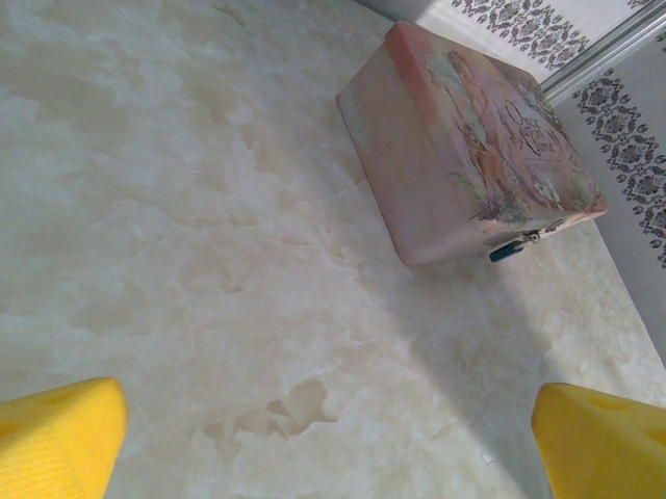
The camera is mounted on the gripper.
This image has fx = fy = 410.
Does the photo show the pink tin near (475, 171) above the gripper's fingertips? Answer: Yes.
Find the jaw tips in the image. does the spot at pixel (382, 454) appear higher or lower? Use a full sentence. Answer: The spot at pixel (382, 454) is lower in the image.
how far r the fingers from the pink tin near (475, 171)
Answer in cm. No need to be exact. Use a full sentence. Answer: The pink tin near (475, 171) lies roughly 23 cm from the fingertips.
